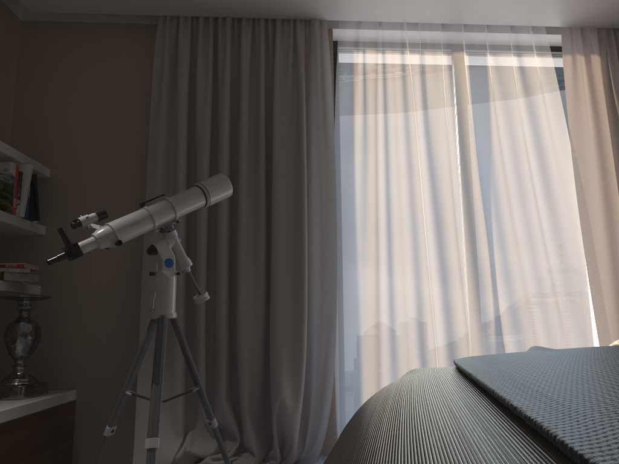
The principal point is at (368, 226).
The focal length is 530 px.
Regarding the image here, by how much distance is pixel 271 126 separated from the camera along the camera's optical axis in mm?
3098

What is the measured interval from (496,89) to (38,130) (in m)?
2.71

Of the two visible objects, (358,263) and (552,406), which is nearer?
(552,406)

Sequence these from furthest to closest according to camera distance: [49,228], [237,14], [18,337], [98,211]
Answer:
[237,14]
[49,228]
[18,337]
[98,211]

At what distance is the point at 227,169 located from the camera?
2928mm

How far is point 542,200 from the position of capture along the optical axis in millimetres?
3222

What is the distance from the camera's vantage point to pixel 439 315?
3048mm

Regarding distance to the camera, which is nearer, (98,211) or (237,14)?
(98,211)

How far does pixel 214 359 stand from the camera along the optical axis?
9.03ft

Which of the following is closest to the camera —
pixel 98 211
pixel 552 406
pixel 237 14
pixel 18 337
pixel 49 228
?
pixel 552 406

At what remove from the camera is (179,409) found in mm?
2622

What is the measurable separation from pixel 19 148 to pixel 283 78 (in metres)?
1.53

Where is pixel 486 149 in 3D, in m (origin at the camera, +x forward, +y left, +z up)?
(3.22, -0.72, 0.47)

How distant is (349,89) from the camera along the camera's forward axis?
10.4ft

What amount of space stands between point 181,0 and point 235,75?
0.49 metres

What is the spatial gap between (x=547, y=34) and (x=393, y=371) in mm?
2347

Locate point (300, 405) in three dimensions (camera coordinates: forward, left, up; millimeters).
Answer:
(2630, 337, -883)

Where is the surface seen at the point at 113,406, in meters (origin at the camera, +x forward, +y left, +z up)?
(2.80, 1.34, -0.95)

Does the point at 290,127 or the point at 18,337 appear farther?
the point at 290,127

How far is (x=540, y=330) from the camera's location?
10.0ft

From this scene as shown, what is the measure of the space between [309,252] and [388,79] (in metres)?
1.15

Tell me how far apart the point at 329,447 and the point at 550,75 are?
258 cm

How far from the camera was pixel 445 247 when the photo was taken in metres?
3.03
